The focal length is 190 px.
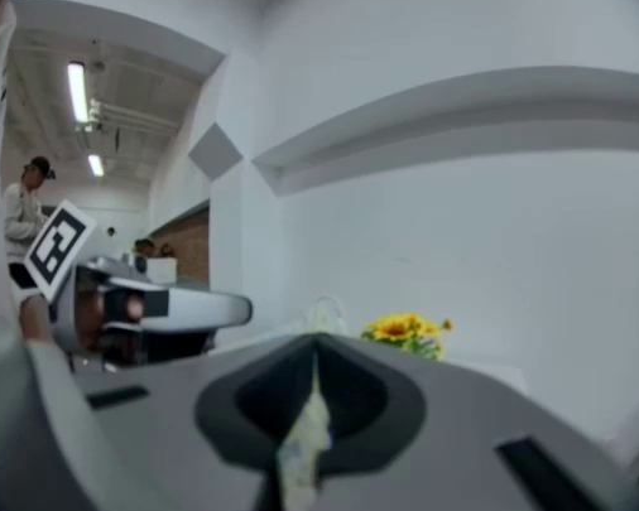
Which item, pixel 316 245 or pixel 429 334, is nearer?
pixel 429 334

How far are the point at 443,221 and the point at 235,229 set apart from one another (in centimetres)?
77.9

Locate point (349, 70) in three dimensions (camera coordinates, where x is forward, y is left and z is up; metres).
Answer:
(0.436, -0.097, 0.574)

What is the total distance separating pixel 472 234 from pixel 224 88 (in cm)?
110.2

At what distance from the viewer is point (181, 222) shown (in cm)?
202.9

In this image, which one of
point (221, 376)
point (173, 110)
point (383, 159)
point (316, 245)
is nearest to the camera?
point (221, 376)

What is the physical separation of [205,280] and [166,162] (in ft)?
8.406

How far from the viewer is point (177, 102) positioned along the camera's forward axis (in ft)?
6.010

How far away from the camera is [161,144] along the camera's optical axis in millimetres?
2704

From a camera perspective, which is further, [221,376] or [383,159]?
[383,159]

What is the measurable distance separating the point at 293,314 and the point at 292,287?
0.132m

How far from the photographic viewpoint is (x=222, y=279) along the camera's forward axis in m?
0.882

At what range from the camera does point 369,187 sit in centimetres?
60.2

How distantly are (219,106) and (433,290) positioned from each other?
1.064m

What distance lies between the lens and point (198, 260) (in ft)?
5.372

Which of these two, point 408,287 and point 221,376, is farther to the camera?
point 408,287

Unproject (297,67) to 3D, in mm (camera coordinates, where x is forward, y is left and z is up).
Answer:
(563, 85, 760)

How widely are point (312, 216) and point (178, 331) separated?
0.691m

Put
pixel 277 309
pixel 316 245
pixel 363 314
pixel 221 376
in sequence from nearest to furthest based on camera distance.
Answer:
pixel 221 376 → pixel 363 314 → pixel 316 245 → pixel 277 309

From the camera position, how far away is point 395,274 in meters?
0.571

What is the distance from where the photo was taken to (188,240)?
1.831m

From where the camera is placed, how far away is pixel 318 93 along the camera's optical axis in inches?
20.10

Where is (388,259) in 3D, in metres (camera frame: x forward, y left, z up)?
(0.583, -0.217, -0.013)
